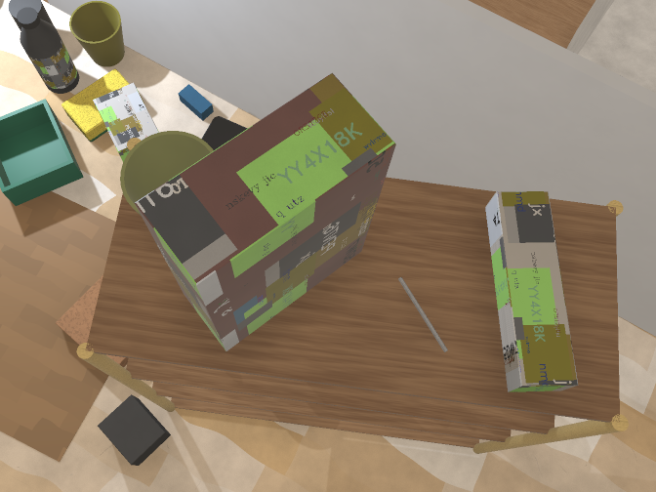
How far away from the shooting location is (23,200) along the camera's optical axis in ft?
3.542

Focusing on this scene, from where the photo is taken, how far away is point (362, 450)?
39.10 inches

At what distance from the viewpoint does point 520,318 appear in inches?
22.26

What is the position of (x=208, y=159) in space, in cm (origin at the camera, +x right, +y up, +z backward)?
(-7.2, 5.2, -40.9)

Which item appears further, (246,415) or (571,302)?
(246,415)

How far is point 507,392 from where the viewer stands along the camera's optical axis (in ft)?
1.906

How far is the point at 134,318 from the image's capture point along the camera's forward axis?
58.3cm

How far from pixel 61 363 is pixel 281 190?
735 mm

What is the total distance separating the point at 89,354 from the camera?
0.571 m

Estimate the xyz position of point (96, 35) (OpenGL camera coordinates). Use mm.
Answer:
(-400, 363, -1175)

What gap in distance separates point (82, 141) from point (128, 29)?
346 millimetres

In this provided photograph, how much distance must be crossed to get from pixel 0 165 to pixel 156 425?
493mm

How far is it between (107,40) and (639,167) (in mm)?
818

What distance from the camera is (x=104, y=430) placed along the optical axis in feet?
3.051

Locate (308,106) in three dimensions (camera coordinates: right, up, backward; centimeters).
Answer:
(-1.2, 8.6, -42.5)

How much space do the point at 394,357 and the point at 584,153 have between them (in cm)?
51.3

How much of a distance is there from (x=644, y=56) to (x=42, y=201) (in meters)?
1.193

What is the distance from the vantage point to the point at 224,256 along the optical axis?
39.0 cm

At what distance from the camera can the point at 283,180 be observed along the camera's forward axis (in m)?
0.408
